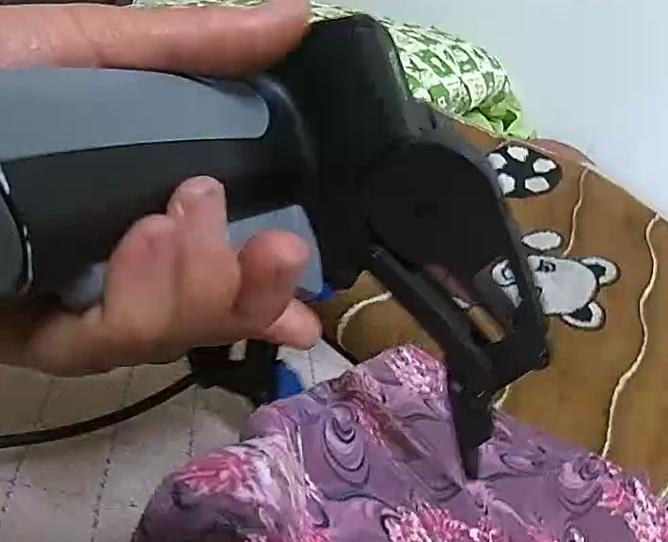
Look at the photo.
Say the depth of the point at (509, 29). Give it in centimeters. Tell me briefly.
That's 76.9 cm.
Tell me how much more distant the point at (636, 445) is than the point at (68, 511). Give it in centimeters. Tell me briefly.
Around 14.7 cm deeper.
What's the range from the camera to the point at (431, 440), in centimeters? Tell me briefly.
Approximately 19.9 cm.
ok so the point at (216, 470) and the point at (533, 337), which one is further away from the camera in this shot
Tell me briefly.
I think the point at (533, 337).
Tell me how far into the scene the point at (522, 167) sits, measured from the camera. Give it in centimeters. Tell me briefly.
51.5 cm.
Can you estimate how far the point at (431, 440) is from the point at (533, 337), in centimeters? Tell me briefly.
Estimated: 6.6 cm.
